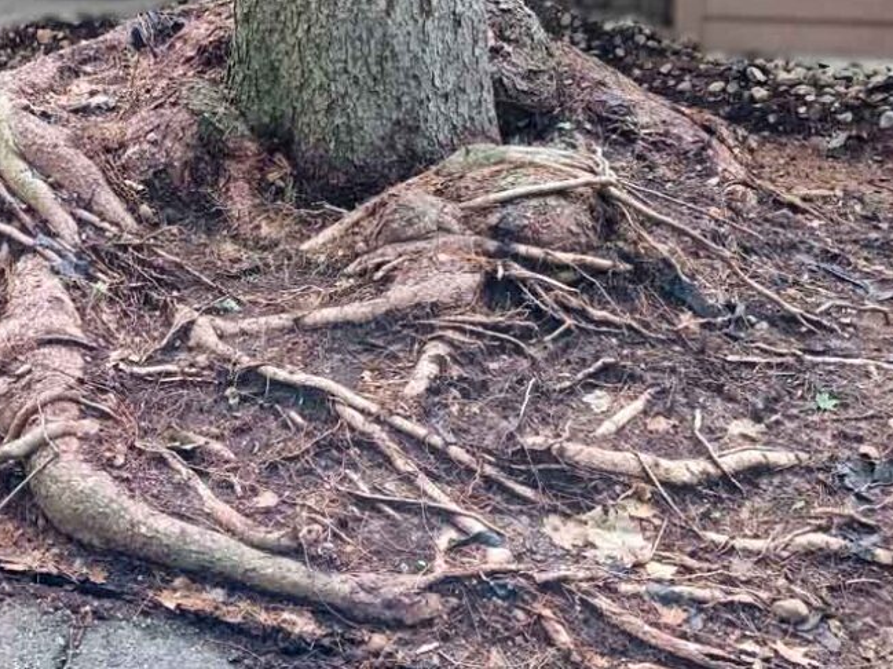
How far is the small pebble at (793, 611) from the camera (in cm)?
256.8
